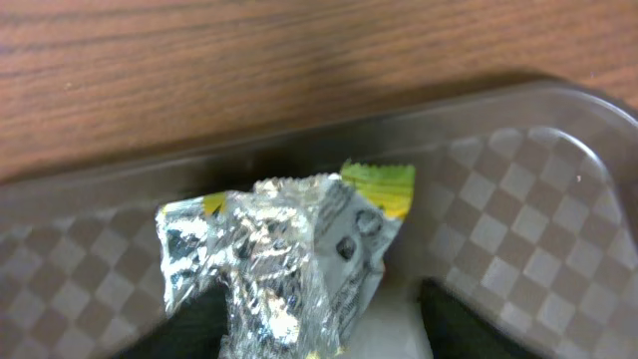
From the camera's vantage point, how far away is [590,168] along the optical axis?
0.443ft

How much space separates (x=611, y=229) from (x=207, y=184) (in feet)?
0.55

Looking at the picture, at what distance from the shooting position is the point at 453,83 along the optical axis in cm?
14.6

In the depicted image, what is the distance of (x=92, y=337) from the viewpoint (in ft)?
0.42

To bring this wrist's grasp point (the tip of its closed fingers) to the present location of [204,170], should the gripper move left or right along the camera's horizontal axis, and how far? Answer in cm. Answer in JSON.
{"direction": "left", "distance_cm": 4.7}

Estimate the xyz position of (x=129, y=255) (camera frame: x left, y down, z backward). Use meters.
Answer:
(0.078, 0.031, -0.131)

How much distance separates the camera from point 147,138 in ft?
0.46

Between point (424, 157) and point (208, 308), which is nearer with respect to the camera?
point (208, 308)

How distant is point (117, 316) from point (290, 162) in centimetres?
9.3

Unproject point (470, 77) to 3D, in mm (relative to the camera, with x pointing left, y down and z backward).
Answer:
(-67, -47, -146)

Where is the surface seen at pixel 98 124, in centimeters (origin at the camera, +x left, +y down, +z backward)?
(9.9, -2.5, -14.2)

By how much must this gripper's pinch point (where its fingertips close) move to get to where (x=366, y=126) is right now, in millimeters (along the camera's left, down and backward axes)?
(-20, -56, -40)

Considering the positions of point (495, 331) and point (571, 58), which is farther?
point (571, 58)

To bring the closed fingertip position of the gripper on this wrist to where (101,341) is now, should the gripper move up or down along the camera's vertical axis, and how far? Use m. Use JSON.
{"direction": "down", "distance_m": 0.030}

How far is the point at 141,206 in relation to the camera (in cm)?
13.4

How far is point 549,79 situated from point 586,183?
49mm

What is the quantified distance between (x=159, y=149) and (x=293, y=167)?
0.195ft

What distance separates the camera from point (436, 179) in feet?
0.45

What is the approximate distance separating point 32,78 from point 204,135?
0.09m

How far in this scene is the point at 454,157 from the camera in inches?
5.37

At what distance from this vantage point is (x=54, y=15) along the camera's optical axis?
0.491 feet

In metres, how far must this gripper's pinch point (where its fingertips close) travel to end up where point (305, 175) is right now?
0.06

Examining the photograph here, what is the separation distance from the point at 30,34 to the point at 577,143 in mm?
249

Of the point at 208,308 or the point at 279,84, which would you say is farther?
the point at 279,84

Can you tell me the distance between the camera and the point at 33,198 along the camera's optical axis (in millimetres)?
130
